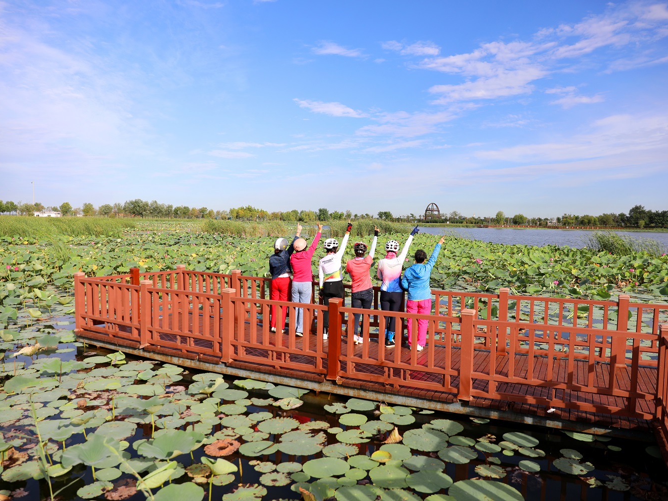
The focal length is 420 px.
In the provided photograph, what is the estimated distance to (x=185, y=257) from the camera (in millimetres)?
14312

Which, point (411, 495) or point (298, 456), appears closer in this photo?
point (411, 495)

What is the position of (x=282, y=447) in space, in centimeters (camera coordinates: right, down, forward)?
(-41, 157, 337)

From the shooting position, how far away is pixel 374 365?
4523 millimetres

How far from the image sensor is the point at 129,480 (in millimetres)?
2987

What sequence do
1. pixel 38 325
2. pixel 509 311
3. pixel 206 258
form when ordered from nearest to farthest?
pixel 38 325
pixel 509 311
pixel 206 258

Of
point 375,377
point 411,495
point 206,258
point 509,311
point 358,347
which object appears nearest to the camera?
point 411,495

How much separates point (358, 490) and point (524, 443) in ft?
5.11

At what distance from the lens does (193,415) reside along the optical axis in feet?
12.9

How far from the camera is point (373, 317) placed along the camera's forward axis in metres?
6.20

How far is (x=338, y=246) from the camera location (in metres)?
5.49

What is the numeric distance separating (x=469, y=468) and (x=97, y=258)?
12783 millimetres

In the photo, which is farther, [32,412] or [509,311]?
[509,311]

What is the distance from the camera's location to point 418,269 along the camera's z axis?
189 inches

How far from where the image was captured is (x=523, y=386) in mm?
4074

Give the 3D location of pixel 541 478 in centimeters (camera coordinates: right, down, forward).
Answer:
(149, 164, 300)

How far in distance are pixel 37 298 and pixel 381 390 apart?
8.20m

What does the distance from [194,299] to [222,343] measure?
25.5 inches

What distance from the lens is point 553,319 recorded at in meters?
7.81

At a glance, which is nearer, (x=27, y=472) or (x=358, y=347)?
(x=27, y=472)

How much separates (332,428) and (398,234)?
2722 cm

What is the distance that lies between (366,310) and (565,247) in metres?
16.9

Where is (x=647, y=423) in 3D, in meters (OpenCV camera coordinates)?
(2.54, 1.40, 3.36)
